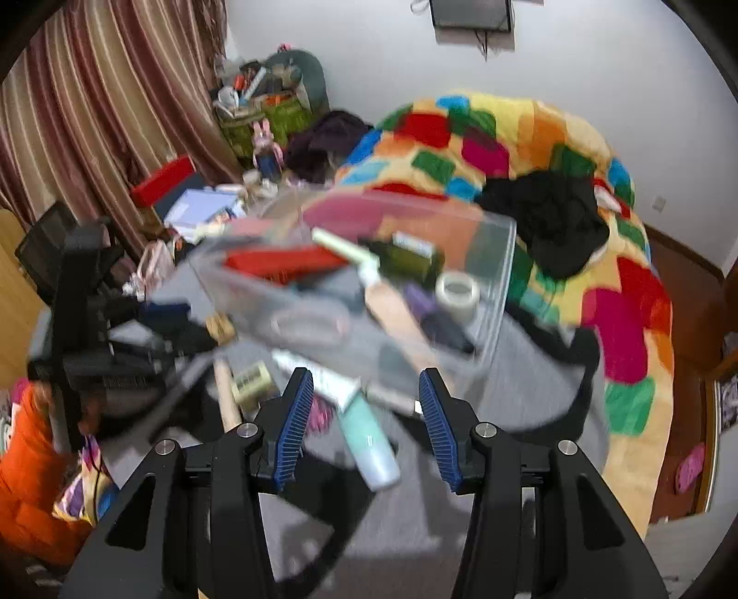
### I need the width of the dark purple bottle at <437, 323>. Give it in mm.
25 millimetres

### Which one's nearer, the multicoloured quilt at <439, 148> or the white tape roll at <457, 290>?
the white tape roll

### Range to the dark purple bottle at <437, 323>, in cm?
21.5 centimetres

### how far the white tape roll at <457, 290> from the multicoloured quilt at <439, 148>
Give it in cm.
55.8 centimetres

